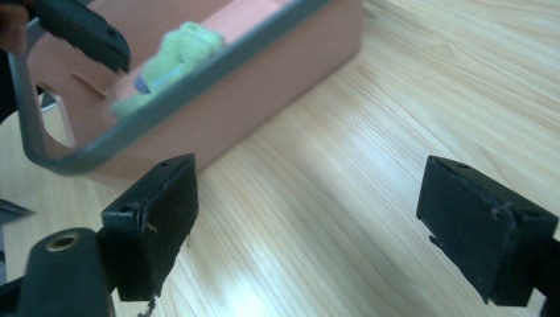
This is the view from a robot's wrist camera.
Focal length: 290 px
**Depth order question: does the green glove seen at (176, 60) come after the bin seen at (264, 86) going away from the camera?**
Yes

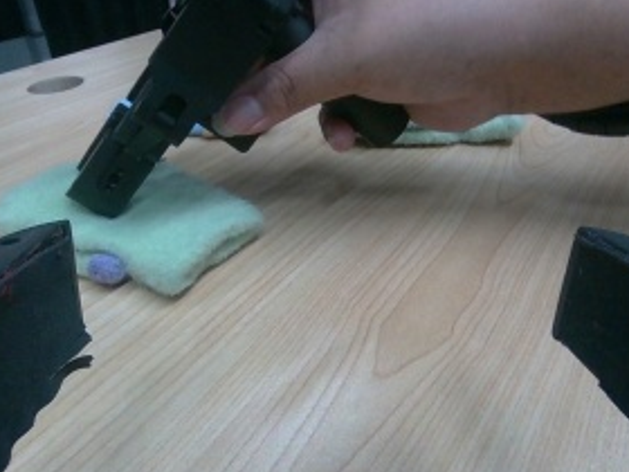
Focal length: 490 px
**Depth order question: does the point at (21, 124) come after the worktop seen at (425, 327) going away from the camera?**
Yes

